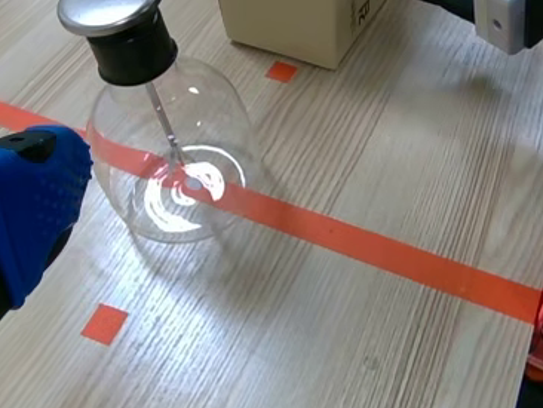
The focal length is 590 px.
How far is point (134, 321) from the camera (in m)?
0.318
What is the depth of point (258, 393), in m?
0.285
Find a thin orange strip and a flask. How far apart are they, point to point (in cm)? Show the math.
Thin orange strip: pixel (515, 300), depth ≈ 29.9 cm
Flask: pixel (169, 134), depth ≈ 30.0 cm
Gap in the image plane ≈ 19.8 cm
Depth gap = 30.0 - 29.9 = 0.1 cm
Total distance = √(gap in the image plane² + depth gap²) = √(19.8² + 0.1²) = 19.8 cm
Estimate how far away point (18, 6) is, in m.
0.534
